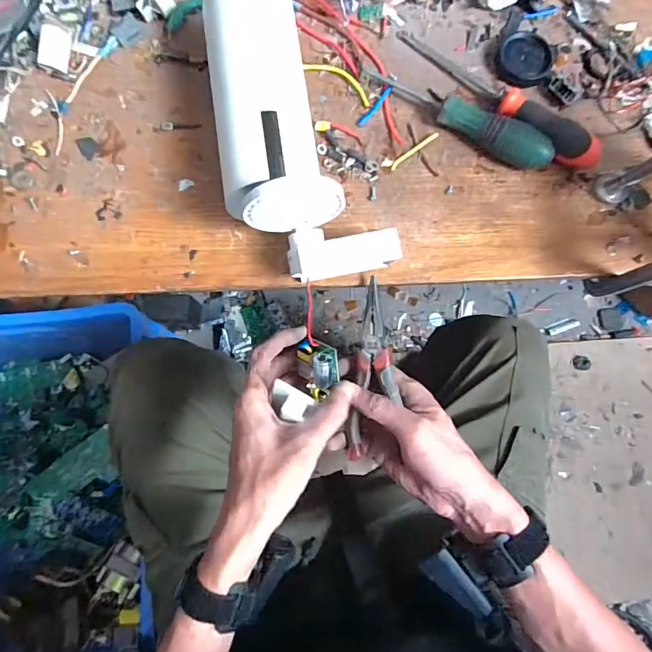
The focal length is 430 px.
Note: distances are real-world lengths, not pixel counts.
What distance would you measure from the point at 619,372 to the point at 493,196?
3.085 feet

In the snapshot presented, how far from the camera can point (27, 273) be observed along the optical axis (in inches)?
14.64

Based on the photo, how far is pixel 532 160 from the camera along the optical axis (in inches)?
15.46

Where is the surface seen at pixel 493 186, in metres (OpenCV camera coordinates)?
(0.160, -0.133, 0.408)

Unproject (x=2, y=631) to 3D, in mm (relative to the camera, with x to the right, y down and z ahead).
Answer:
(-602, 568, 798)

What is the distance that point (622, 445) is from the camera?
3.498 ft

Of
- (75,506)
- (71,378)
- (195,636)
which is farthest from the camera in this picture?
(71,378)

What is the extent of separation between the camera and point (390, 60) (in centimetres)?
42.8

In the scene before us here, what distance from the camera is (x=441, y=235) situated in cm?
40.0

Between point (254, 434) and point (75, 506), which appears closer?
point (254, 434)

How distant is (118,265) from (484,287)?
991mm

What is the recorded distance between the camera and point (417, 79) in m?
0.426

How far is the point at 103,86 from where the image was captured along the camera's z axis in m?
0.406

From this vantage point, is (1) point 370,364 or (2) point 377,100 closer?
(1) point 370,364

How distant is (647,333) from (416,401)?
1.142 metres

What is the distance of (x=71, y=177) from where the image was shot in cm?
38.8

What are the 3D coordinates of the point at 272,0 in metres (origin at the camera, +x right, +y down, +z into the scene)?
(-0.045, -0.277, 0.364)

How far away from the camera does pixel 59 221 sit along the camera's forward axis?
0.380 meters

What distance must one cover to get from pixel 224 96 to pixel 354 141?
0.129 meters

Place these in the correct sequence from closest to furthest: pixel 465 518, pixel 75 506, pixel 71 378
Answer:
pixel 465 518, pixel 75 506, pixel 71 378

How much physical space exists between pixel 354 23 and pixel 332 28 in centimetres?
2.2

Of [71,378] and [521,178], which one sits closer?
[521,178]

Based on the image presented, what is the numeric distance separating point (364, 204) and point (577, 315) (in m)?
1.011
